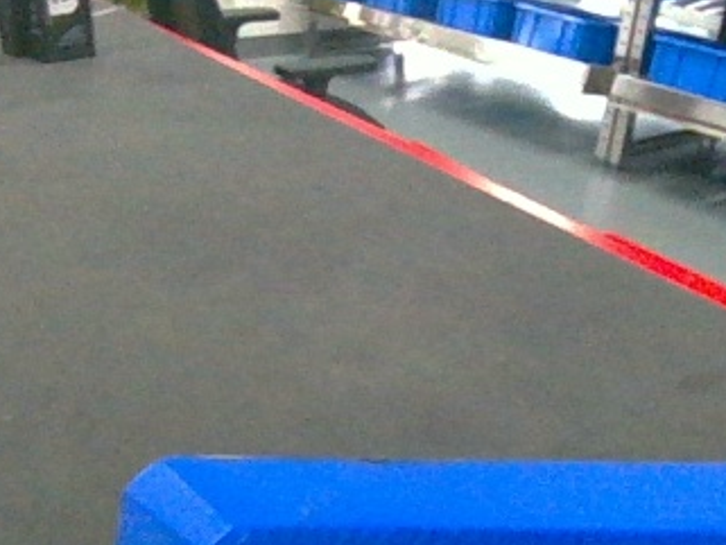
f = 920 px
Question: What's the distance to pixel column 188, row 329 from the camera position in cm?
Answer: About 57.8cm

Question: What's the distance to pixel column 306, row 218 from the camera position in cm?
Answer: About 76.1cm

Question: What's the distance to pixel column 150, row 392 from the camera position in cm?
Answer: About 50.6cm

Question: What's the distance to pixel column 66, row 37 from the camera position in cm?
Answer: About 116.8cm

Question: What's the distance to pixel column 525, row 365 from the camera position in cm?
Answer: About 55.8cm

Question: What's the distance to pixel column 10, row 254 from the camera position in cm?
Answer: About 66.7cm

